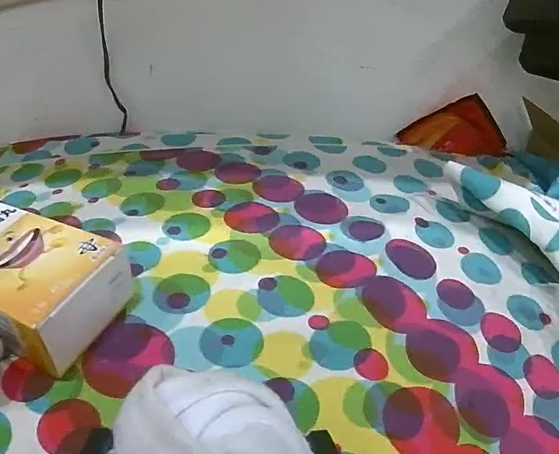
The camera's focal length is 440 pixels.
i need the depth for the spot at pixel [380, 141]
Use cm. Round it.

around 33 centimeters

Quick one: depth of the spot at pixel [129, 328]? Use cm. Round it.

around 17 centimeters

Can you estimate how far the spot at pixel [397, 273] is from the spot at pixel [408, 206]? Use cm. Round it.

around 7 centimeters

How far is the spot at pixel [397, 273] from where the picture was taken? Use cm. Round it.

around 21 centimeters

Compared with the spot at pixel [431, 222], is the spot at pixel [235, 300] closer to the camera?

yes

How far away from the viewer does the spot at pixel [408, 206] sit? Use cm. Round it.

around 26 centimeters

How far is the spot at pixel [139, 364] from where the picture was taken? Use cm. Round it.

around 15 centimeters

